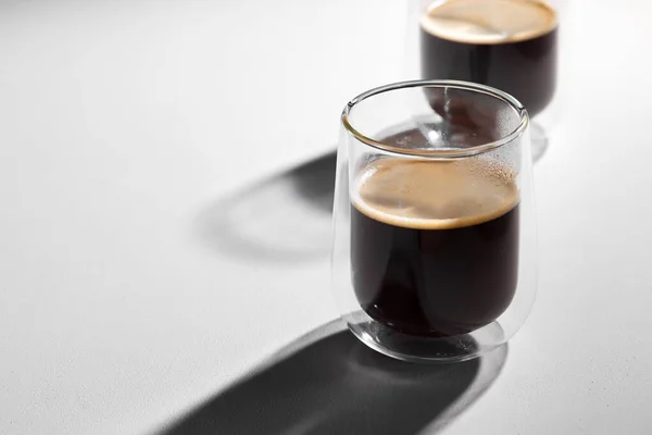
the glass cup at [434, 220] real width: 8 cm
3D distance between the black coffee at [434, 244] and the glass cup at [434, 220]: 1 cm
required jaw opening for the black coffee at [434, 244]: 7 cm
length estimate for the glass base at [424, 344]: 6 cm
